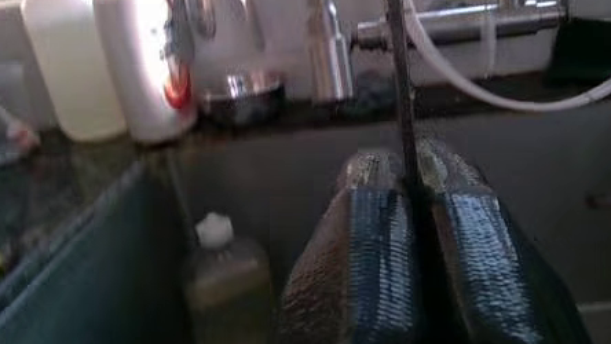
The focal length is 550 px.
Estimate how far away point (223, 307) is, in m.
0.47
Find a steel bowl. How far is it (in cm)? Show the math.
Pixel: (240, 99)
Opposite edges: (200, 99), (284, 99)
Size in pixels = 284 - 200 = 84 px
Real size ≈ 7.7 cm
Distance = focal length · real size / size in pixels = 550 · 7.7 / 84 = 50.4 cm
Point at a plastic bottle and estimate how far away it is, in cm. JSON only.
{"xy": [57, 6], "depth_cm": 46.4}
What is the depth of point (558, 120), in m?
0.47
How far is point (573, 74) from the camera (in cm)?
48.1
